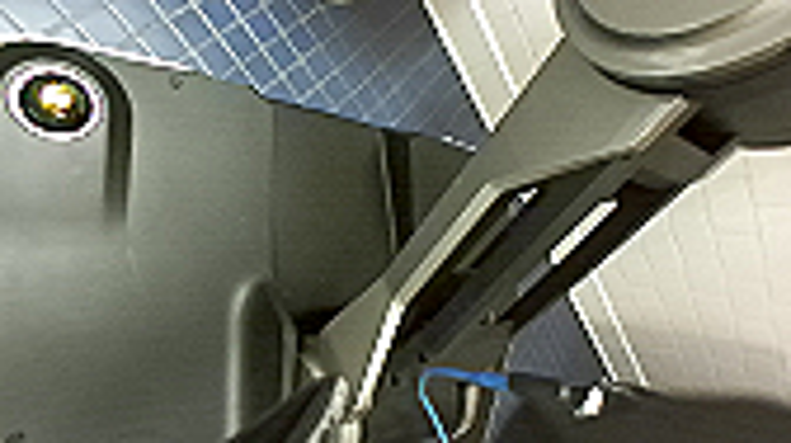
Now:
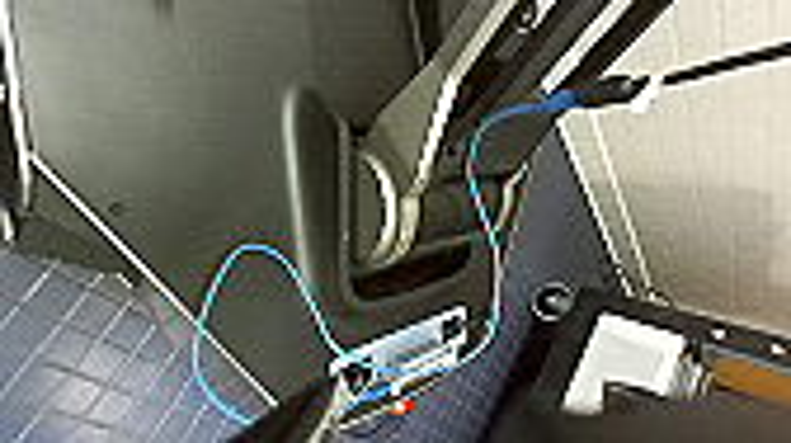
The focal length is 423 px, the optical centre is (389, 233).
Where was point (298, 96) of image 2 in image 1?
[251, 290]
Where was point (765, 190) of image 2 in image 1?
[777, 350]
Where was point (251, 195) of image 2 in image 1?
[181, 402]
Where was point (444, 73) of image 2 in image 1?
[385, 299]
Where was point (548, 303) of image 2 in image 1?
out of view
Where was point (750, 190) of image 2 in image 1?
[762, 348]
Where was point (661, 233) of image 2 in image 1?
[671, 378]
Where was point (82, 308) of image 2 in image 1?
out of view
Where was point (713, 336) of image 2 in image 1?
out of view
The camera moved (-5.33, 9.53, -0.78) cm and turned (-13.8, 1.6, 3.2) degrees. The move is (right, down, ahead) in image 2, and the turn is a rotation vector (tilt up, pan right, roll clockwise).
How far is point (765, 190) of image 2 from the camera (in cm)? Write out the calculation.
Match in image 1: (777, 350)
Lens distortion: small
Without the rotation = (777, 350) rotated by (13.8, -1.6, -3.2) degrees = (748, 224)
Parallax in y = 224 - 190 = 34 px
Pixels from centre = 224 - 233 = -9 px
Depth = (focal length * move down - pixels from centre * move ahead) / parallax = (423 * 9.53 - (-9) * (-0.78)) / 34 = (4031.19 - 7.02) / 34 = 4024.17 / 34 = 118.4 cm
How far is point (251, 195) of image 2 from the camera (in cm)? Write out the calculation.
Match in image 1: (181, 402)
Lens distortion: small
Without the rotation = (181, 402) rotated by (13.8, -1.6, -3.2) degrees = (187, 305)
Parallax in y = 305 - 195 = 110 px
Pixels from centre = 305 - 233 = 72 px
Depth = (focal length * move down - pixels from centre * move ahead) / parallax = (423 * 9.53 - 72 * (-0.78)) / 110 = (4031.19 - (-56.16)) / 110 = 4087.35 / 110 = 37.2 cm
